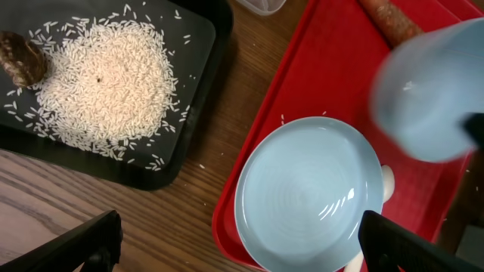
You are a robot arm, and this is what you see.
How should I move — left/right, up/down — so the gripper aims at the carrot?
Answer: Right 0.178m; up 0.063m
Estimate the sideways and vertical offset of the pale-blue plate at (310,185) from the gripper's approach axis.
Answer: Right 0.081m; down 0.108m
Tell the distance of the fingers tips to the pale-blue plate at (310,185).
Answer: Approx. 0.214m
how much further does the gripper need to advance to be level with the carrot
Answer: Approx. 0.236m
